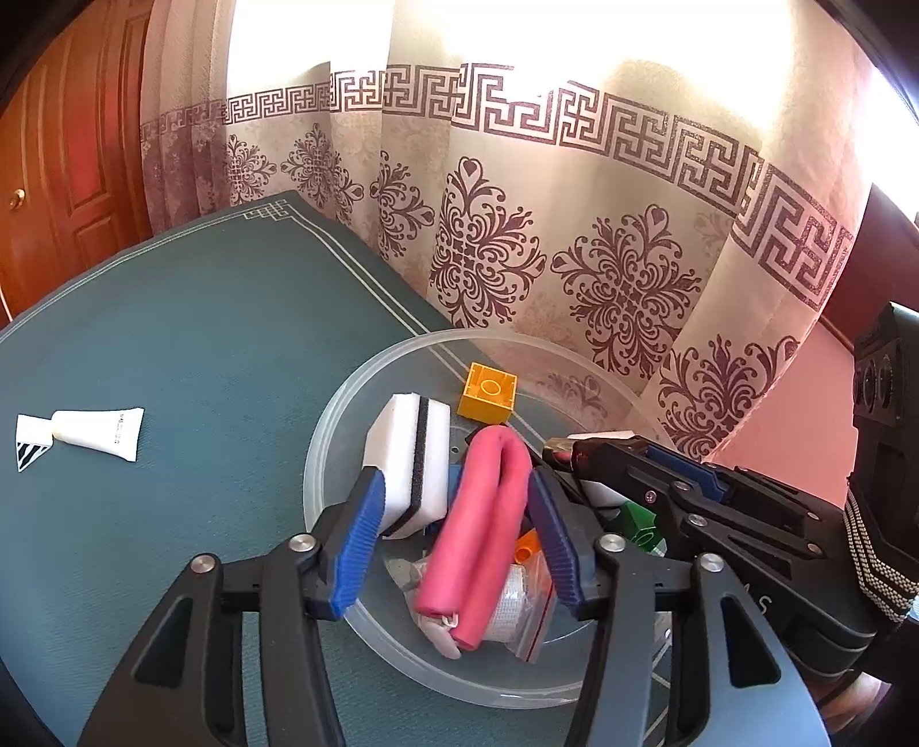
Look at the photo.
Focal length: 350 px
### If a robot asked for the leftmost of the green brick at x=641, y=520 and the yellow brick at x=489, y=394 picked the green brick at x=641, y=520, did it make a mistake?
yes

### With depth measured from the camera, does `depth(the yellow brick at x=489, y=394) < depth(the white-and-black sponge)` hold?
no

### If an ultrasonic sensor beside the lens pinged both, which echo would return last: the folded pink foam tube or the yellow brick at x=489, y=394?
the yellow brick

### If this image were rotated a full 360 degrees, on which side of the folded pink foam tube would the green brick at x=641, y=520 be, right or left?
right

